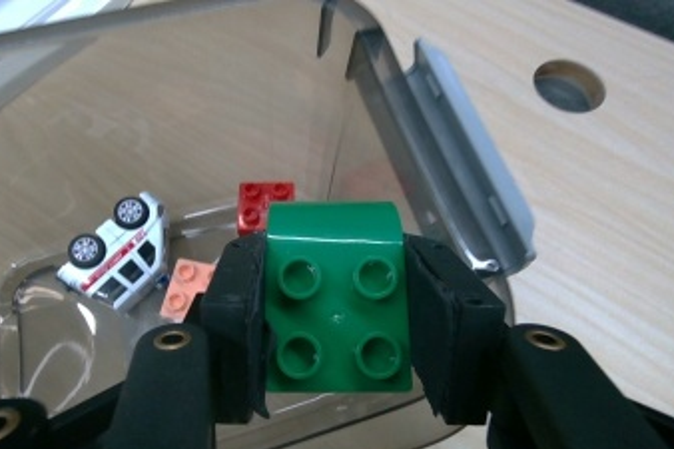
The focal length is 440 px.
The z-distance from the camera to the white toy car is 8 in.
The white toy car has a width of 2 in.
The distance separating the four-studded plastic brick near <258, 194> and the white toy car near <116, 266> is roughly 3 in.
